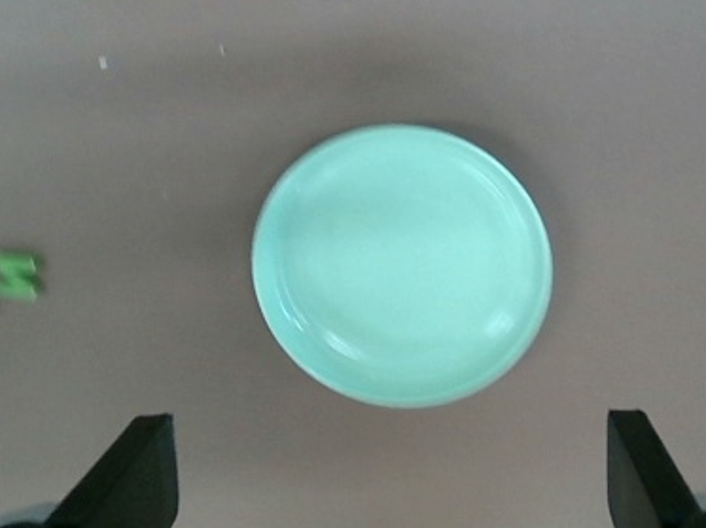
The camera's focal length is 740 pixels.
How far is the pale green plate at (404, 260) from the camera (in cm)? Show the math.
True size ≈ 19.9 cm
Opposite edges: (252, 265), (551, 265)
Apparent size = 551 − 252 = 299 px
Distance = focal length × true size ÷ apparent size = 740 × 19.9 ÷ 299 = 49.3 cm
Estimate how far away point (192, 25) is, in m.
0.479
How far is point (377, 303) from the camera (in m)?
0.517
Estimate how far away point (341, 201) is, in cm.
49.9
